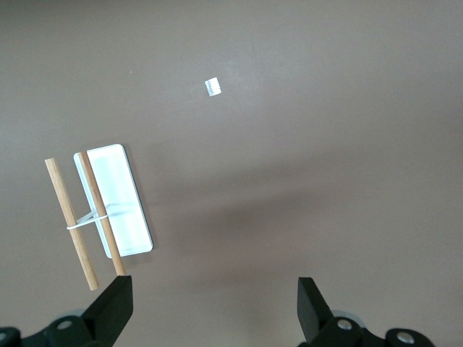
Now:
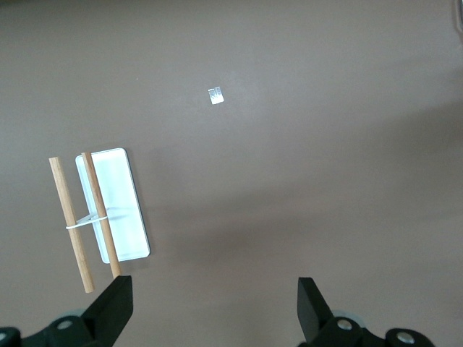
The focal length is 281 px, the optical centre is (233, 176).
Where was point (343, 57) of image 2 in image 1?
[345, 42]
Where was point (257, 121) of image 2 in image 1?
[256, 112]
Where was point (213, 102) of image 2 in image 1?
[211, 94]
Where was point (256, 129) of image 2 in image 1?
[255, 120]
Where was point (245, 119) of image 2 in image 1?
[244, 111]
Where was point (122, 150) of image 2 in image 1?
[120, 146]
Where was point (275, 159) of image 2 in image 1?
[276, 151]
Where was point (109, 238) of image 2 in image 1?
[110, 236]
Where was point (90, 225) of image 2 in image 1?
[91, 223]
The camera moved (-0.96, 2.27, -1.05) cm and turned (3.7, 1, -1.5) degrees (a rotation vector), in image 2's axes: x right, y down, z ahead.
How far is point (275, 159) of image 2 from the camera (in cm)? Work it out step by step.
Same point in image 1: (276, 151)
Lens distortion: small
With the camera's turn undone = (276, 151) rotated by (-3.7, -1, 1.5) degrees = (271, 170)
Parallax in y = 170 − 159 = 11 px
Pixels from centre = 170 − 176 = -6 px
Depth = (focal length × move down − pixels from centre × move ahead) / parallax = (281 × 2.27 − (-6) × (-1.05)) / 11 = (637.87 − 6.3) / 11 = 631.57 / 11 = 57.4 cm
